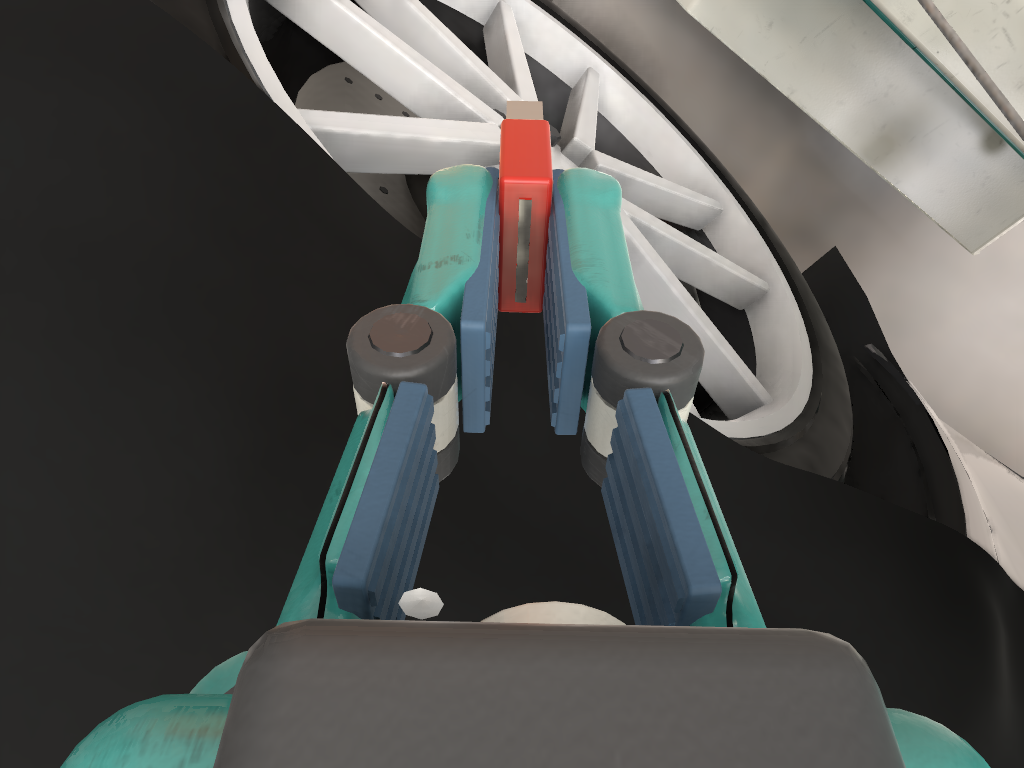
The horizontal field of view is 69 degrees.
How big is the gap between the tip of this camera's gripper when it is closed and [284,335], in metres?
0.14

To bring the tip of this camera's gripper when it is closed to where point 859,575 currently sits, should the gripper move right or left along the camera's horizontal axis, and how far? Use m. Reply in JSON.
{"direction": "right", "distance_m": 0.175}

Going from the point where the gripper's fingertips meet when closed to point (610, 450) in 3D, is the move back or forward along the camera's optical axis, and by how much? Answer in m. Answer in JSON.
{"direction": "back", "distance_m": 0.025}

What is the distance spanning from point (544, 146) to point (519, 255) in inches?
0.76

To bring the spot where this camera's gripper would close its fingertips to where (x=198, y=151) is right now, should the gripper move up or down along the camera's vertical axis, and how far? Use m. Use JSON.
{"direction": "up", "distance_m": 0.061}

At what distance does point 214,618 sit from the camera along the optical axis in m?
0.23

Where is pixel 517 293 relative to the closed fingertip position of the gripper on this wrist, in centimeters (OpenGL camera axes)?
(-0.1, -0.4, -0.5)

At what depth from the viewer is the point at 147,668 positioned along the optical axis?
0.734 ft

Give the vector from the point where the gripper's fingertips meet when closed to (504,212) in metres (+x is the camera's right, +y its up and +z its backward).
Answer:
(-0.003, 0.009, 0.007)

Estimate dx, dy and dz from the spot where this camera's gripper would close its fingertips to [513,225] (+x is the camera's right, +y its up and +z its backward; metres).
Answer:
(-0.002, 0.007, 0.005)

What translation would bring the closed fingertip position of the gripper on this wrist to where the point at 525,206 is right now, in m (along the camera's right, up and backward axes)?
(0.000, 0.009, 0.008)

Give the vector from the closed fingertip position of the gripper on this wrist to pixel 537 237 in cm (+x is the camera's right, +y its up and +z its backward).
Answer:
(0.3, 0.5, 0.3)

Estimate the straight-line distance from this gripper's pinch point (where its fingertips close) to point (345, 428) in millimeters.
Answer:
138

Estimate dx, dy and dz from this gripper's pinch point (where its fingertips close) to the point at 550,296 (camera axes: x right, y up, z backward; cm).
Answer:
(0.5, -0.6, 1.0)

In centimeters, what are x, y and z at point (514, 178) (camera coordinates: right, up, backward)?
(0.0, 3.4, -12.4)

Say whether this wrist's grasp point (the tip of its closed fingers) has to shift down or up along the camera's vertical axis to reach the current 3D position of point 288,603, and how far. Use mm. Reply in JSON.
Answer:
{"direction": "down", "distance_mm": 45}

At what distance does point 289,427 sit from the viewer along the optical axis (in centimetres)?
24.4

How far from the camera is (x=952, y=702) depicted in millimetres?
384
